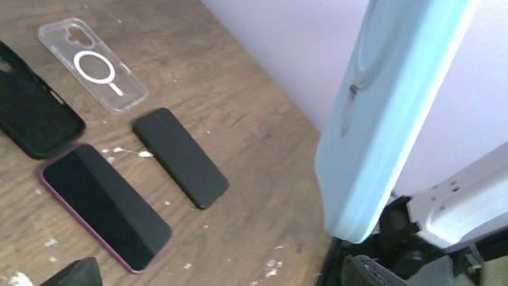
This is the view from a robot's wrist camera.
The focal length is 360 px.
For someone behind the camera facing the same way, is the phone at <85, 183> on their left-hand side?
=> yes
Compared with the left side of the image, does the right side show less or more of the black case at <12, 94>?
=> less
